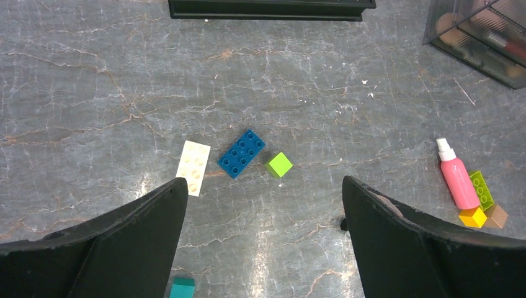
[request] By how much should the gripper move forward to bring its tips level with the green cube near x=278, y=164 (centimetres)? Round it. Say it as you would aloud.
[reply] Thirteen centimetres.
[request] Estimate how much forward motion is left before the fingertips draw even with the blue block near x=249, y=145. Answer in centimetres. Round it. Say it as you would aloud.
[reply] Fifteen centimetres.
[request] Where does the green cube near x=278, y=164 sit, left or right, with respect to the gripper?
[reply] Right.
